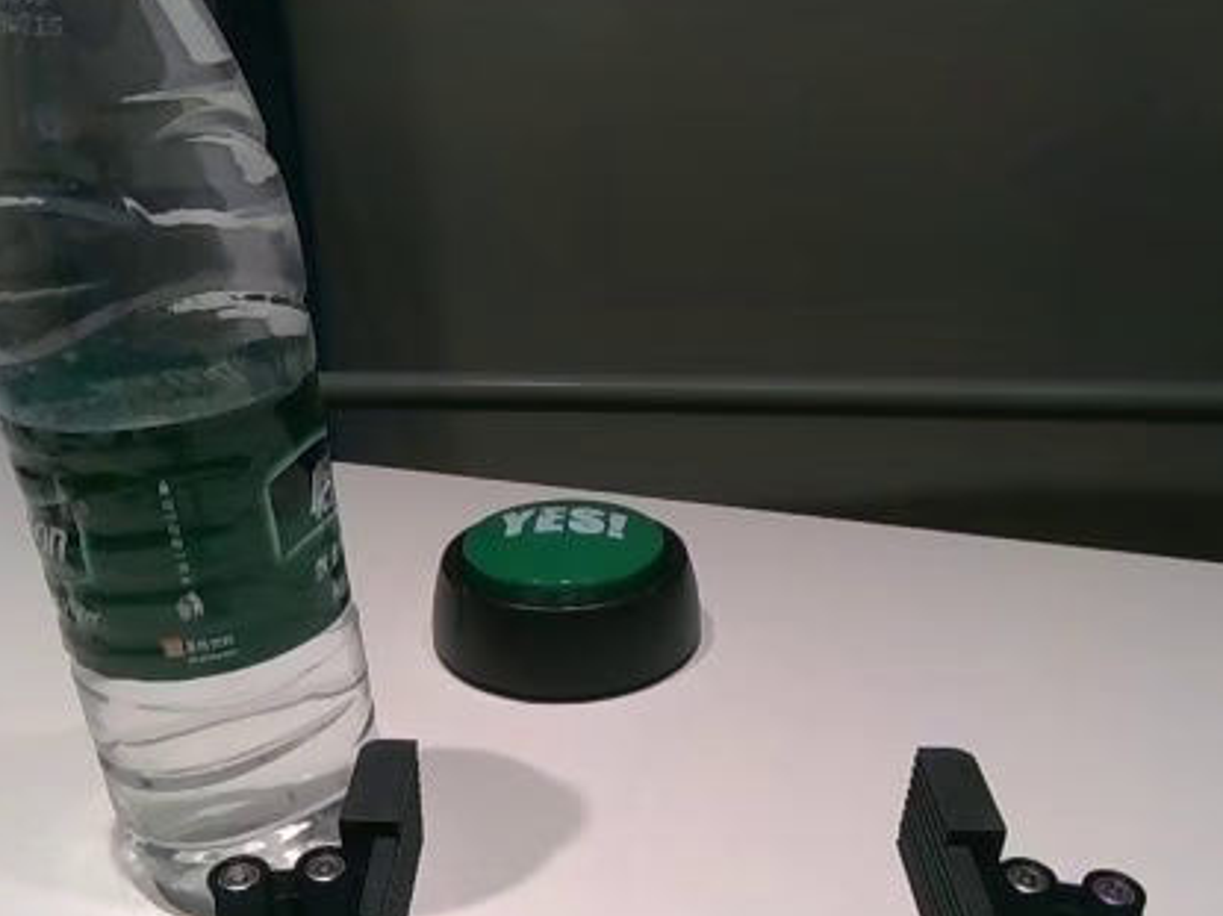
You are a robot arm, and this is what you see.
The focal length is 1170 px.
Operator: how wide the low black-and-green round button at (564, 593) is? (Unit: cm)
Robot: 8 centimeters
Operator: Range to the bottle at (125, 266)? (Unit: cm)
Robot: 20 centimeters
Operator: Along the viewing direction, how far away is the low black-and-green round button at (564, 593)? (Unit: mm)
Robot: 343 millimeters
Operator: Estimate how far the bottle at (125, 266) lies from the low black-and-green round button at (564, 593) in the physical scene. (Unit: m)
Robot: 0.17 meters
